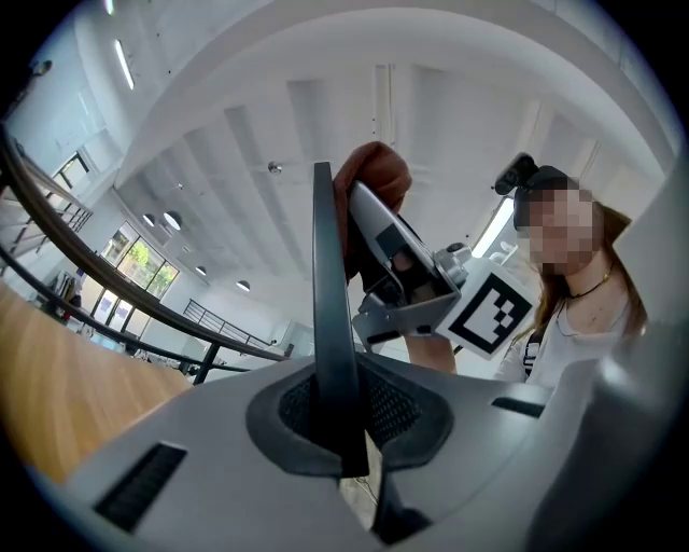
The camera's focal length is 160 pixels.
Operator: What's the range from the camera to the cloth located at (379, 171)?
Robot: 12.4 cm
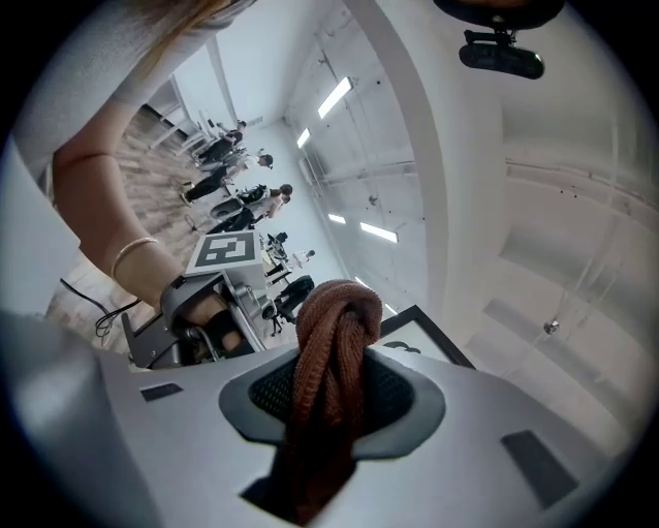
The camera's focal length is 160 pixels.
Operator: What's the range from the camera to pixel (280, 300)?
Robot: 266.9 cm
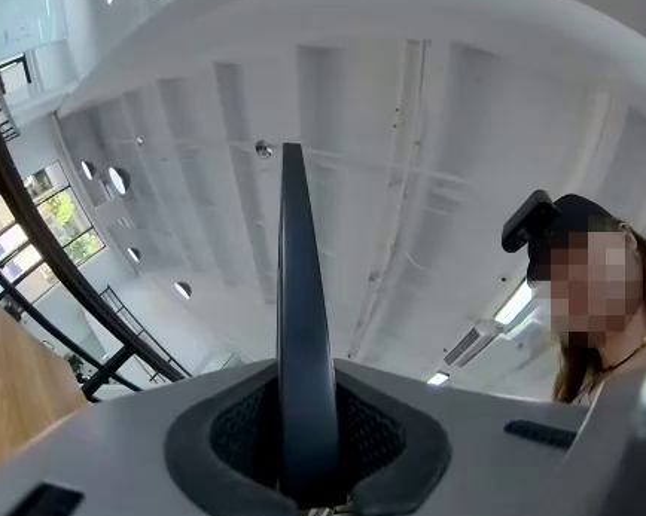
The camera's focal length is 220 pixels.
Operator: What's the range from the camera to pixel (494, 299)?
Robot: 265.0 cm
